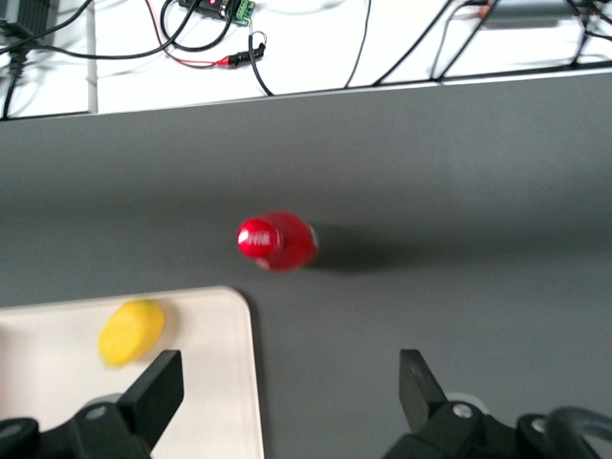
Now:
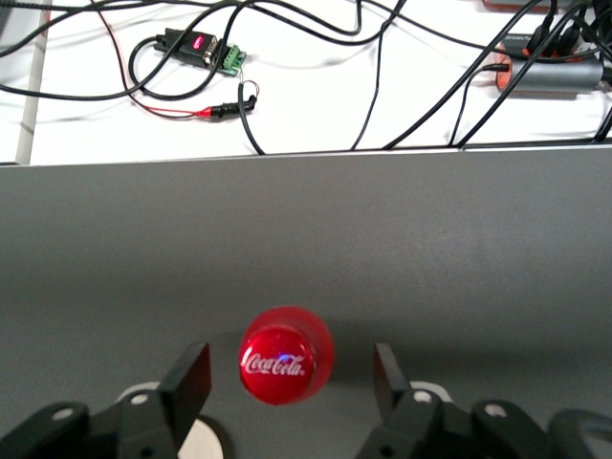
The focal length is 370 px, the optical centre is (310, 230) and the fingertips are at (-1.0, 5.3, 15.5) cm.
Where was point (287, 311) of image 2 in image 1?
[276, 214]
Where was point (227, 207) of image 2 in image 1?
[245, 140]
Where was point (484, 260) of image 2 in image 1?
[449, 179]
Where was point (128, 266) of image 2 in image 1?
[177, 187]
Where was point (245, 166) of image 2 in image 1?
[257, 107]
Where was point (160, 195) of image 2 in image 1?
[194, 133]
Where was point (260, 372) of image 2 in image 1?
[247, 244]
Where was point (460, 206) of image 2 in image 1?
[432, 134]
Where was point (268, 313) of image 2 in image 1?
[264, 217]
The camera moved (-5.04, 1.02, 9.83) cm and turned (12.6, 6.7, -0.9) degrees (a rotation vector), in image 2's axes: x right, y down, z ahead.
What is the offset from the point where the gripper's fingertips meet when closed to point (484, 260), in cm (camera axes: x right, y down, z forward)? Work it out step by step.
Same point in image 1: (449, 179)
Lens distortion: small
With the camera's turn undone = (449, 179) rotated by (-12.6, -6.7, 0.9) degrees = (401, 263)
Disparity in x = 401 - 484 = -83 px
Pixels from centre = 401 - 310 = 91 px
Depth = (focal length * move right - pixels from centre * move ahead) / disparity = (370 * (-5.04) - 91 * 9.83) / (-83) = (-1864.8 - 894.53) / (-83) = -2759.33 / (-83) = 33.2 cm
Right of the camera: about 15.8 cm
Down from the camera: about 2.8 cm
From the fingertips = (right, down, depth) - fingertips = (15.8, 2.8, 33.2) - (-1.0, 5.3, 15.5) = (16.8, -2.5, 17.7) cm
If I closed now, would that point be between the fingertips? no
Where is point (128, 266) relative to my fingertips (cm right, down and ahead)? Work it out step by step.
Same point in image 1: (177, 187)
Lens distortion: small
With the camera's turn undone = (177, 187) rotated by (-12.6, -6.7, 0.9) degrees = (126, 266)
Disparity in x = 126 - 128 = -2 px, too small to triangulate
Depth: about 31.6 cm
Right of the camera: about -15.7 cm
Down from the camera: about 3.1 cm
From the fingertips = (right, down, depth) - fingertips = (-15.7, 3.1, 31.6) - (-1.0, 5.3, 15.5) = (-14.7, -2.2, 16.1) cm
If I closed now, would that point be between the fingertips? no
